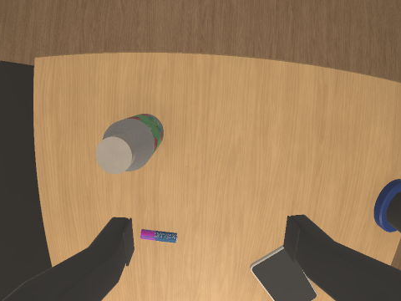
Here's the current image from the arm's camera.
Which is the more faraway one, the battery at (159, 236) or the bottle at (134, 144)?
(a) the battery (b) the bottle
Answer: a
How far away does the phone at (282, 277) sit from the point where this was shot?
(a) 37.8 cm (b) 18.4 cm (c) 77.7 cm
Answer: a
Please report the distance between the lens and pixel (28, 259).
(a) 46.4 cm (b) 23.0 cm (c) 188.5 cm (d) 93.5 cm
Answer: a
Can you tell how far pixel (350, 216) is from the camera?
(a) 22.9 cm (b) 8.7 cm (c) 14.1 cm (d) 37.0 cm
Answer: d
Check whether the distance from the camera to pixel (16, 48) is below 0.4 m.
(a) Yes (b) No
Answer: b
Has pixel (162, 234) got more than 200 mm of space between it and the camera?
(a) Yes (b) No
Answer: a
